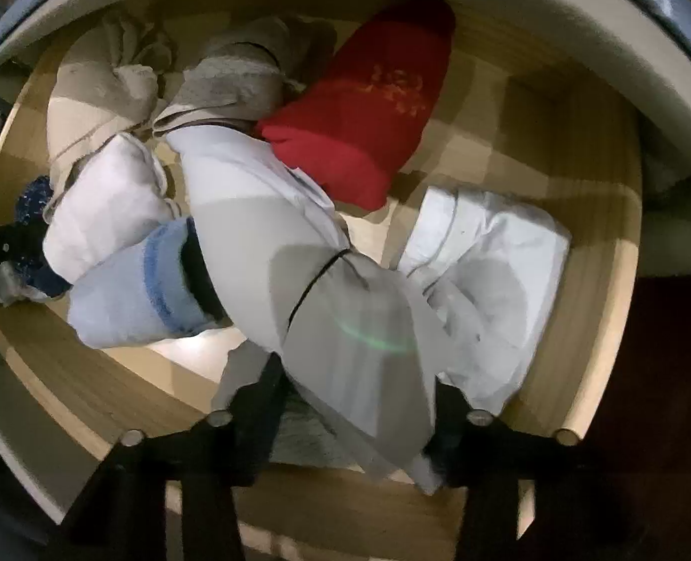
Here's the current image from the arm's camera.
<question>does the surface at (384,342) sit closer to the lens than the surface at (453,140) does
True or false?</question>
<answer>true</answer>
<question>does the surface at (188,213) sit closer to the lens than the surface at (215,155) does
True or false?</question>
<answer>false</answer>
<question>does the surface at (264,307) sit closer to the lens than the surface at (82,281) does
True or false?</question>
<answer>true</answer>
<question>What's the length of the vector from the surface at (453,140) to the surface at (384,342), in cm? Leave out the unit.</question>
<answer>12.8</answer>
<question>From where this photo was taken, how far away is the surface at (335,144), in cm? Leave out the unit.</question>
<answer>11.9</answer>
<question>how far away is the surface at (264,307) from the surface at (82,281)
In cm, please. Leave out the unit.</question>
<answer>12.0</answer>
